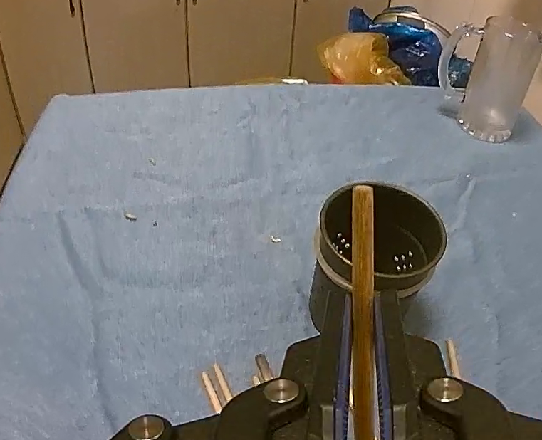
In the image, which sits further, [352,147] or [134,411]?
[352,147]

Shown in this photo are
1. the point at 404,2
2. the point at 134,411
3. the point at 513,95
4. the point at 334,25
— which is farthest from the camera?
the point at 334,25

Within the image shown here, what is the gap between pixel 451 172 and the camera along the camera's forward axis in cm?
46.2

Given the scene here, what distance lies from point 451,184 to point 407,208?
0.633 feet

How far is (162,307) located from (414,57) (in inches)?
31.64

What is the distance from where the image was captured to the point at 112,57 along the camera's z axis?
54.88 inches

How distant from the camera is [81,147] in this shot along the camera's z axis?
47.4 cm

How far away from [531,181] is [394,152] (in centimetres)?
17.3

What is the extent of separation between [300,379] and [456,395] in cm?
3.3

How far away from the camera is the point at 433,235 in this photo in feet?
0.895

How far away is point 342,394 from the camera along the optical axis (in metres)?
0.084

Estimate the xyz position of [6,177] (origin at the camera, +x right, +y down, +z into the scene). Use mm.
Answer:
(-1006, -134, 1421)

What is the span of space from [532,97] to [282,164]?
58.4 centimetres

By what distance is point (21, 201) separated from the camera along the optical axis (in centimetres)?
41.1

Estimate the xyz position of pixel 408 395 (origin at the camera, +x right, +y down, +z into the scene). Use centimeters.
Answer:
(2.5, 3.4, 7.7)

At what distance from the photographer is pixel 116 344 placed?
311 millimetres

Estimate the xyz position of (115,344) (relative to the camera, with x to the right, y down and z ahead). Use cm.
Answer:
(-12.2, 9.4, 31.2)

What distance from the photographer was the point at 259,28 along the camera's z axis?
138.9 cm

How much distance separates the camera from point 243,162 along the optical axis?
0.462 m

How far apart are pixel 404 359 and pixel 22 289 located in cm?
35.6

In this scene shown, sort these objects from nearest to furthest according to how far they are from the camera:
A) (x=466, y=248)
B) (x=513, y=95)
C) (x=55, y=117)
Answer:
1. (x=466, y=248)
2. (x=513, y=95)
3. (x=55, y=117)

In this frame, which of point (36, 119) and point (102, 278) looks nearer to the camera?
point (102, 278)

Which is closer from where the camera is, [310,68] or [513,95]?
[513,95]
